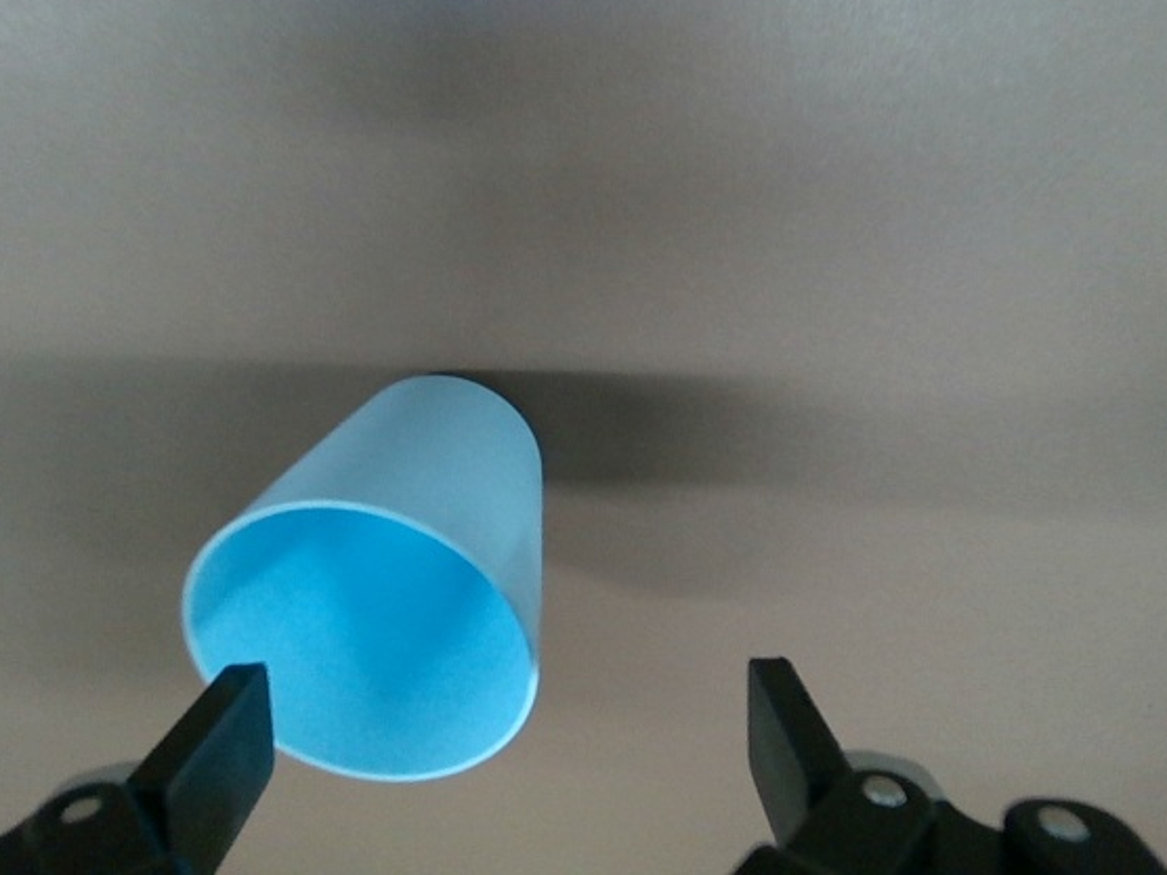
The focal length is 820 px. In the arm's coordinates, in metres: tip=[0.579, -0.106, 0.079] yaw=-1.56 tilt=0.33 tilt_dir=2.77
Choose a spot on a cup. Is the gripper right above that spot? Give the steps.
Cup: at (408, 653)
Where the gripper would land: (561, 460)
Offset right in the picture ~ -0.034 m
Offset up in the picture ~ -0.029 m
Picture right, in the arm's axes = (cos(yaw), sin(yaw)) = (cos(-1.56), sin(-1.56)) = (0.011, -1.000)
Picture up, in the arm's axes = (-sin(yaw), cos(yaw)) = (1.000, 0.011)
Move = offset right * picture right + offset up * picture up = -0.034 * (0.011, -1.000) + (-0.029) * (1.000, 0.011) = (-0.029, 0.034) m
Target = tip + move = (0.579, -0.106) + (-0.029, 0.034) = (0.550, -0.072) m
Length of the move = sqrt((-0.029)**2 + 0.034**2) = 0.045 m
Lined up (within 0.02 m)? 0.045 >= 0.02, so no
